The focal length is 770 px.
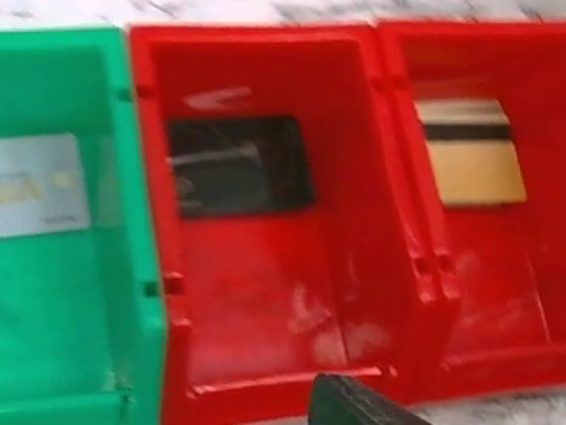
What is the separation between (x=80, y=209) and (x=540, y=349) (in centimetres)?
23.6

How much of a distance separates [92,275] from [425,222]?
0.159 metres

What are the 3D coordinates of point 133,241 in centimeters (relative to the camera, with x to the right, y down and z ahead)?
(-6.2, 1.2, 31.0)

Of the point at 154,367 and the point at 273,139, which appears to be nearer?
the point at 154,367

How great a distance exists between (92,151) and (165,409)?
0.147 m

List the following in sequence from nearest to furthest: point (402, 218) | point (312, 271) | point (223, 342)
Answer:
point (402, 218), point (223, 342), point (312, 271)

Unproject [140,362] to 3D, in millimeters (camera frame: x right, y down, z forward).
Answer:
(-58, 61, 306)

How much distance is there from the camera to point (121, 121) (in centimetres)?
32.9

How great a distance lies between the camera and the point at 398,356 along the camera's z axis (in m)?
0.361

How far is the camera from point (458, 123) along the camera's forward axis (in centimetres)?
46.9

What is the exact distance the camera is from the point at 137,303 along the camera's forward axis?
306 mm

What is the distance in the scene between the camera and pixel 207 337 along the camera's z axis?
0.384m

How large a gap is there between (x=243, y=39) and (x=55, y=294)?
150mm

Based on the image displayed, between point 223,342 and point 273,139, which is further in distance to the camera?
point 273,139

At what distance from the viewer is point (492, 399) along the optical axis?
16.87 inches

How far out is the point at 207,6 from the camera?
1.516 feet

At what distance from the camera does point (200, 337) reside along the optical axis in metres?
0.383

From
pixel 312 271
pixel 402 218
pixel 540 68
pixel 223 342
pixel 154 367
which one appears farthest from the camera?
pixel 540 68

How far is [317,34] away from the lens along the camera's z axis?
0.379 metres

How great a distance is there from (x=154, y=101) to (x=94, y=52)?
37mm

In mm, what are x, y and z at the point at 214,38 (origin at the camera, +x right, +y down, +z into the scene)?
(-33, -79, 359)
